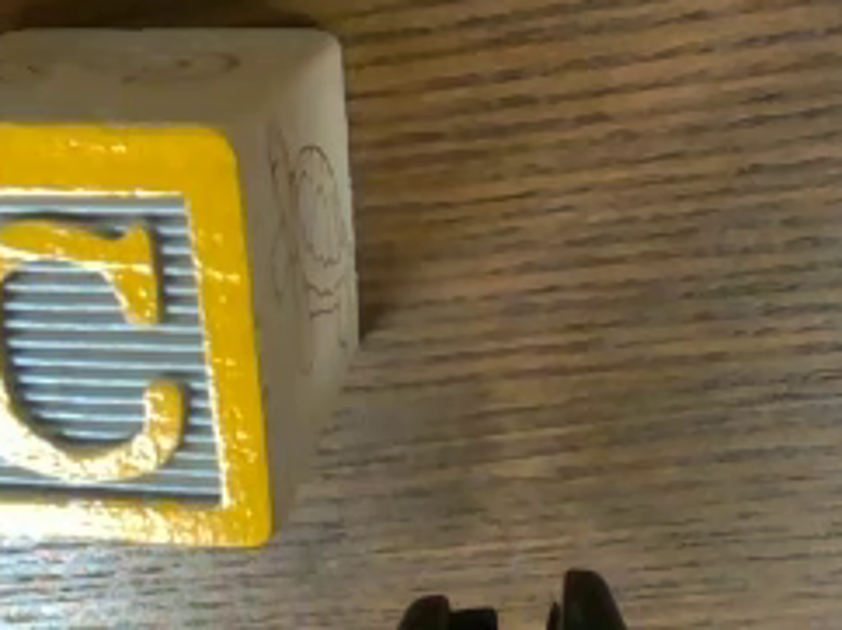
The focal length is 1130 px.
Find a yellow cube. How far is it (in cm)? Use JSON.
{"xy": [78, 200], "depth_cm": 6.9}
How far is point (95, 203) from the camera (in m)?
0.069
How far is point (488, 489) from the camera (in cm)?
10.9
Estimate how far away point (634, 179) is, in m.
0.096
